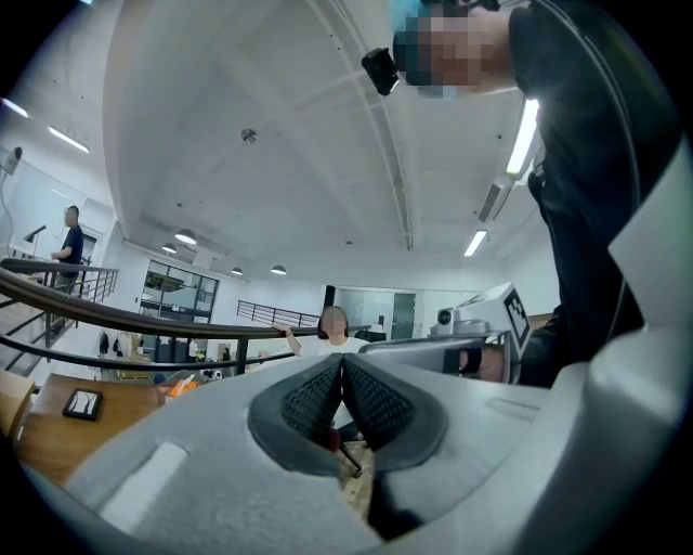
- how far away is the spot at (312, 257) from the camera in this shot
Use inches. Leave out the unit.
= 258.8
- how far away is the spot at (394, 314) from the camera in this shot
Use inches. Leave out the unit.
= 260.6
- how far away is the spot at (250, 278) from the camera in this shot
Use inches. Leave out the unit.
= 302.2
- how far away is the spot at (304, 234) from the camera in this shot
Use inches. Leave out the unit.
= 209.0
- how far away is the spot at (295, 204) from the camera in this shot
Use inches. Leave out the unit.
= 150.2
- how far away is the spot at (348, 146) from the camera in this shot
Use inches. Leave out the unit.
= 88.7
